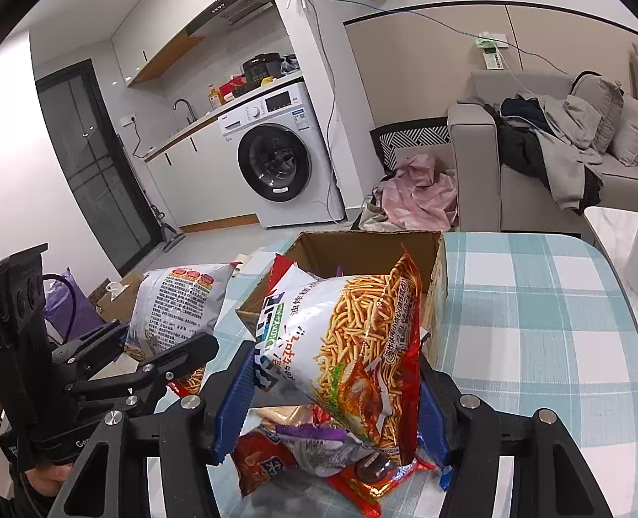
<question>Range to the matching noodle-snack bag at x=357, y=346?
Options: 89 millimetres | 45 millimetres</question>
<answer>89 millimetres</answer>
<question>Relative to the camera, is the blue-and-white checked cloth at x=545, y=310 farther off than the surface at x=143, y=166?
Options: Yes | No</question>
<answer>No</answer>
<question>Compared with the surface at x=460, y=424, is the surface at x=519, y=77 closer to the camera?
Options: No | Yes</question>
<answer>No</answer>
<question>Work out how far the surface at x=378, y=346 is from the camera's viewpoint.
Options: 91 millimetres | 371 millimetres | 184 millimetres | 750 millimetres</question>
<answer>91 millimetres</answer>
